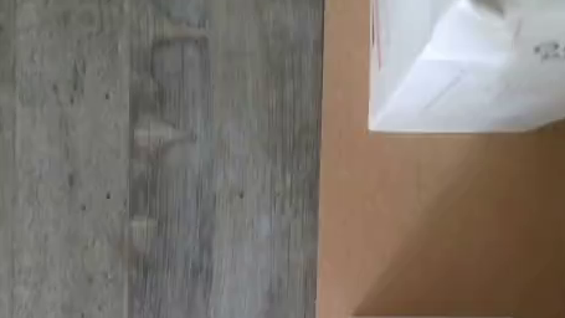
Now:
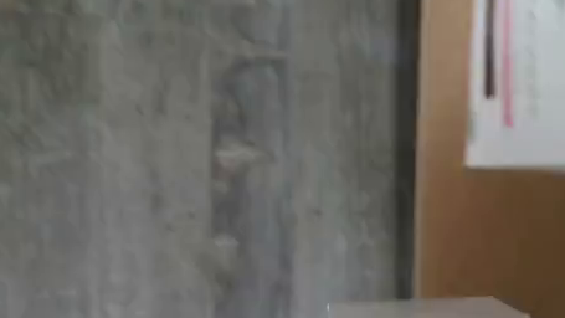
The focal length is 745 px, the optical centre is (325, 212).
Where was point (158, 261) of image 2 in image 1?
[72, 242]
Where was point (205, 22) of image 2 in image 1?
[125, 1]
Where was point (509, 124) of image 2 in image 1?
[385, 61]
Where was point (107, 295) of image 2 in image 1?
[18, 276]
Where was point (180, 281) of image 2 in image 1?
[95, 263]
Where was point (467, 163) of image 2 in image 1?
[370, 125]
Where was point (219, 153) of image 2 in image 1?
[137, 132]
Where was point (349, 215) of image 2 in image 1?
[271, 197]
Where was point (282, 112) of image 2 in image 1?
[202, 91]
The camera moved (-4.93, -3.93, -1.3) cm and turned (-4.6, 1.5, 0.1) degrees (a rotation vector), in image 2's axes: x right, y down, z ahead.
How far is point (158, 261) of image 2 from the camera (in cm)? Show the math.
In image 1: (72, 242)
Lens distortion: small
Corrected for the turn = (72, 242) rotated by (4.6, -1.5, -0.1) degrees = (50, 183)
Shift in x = 50 - 158 = -108 px
Pixels from centre = 50 - 325 = -275 px
Depth = (focal length × move right - pixels from centre × move ahead) / shift = (745 × (-4.93) - (-275) × (-1.3)) / (-108) = (-3672.85 - 357.5) / (-108) = -4030.35 / (-108) = 37.3 cm
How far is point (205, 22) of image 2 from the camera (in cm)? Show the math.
In image 1: (125, 1)
Lens distortion: small
Corrected for the turn = (125, 1) rotated by (4.6, -1.5, -0.1) degrees = (98, -67)
Shift in x = 98 - 205 = -107 px
Pixels from centre = 98 - 325 = -227 px
Depth = (focal length × move right - pixels from centre × move ahead) / shift = (745 × (-4.93) - (-227) × (-1.3)) / (-107) = (-3672.85 - 295.1) / (-107) = -3967.95 / (-107) = 37.1 cm
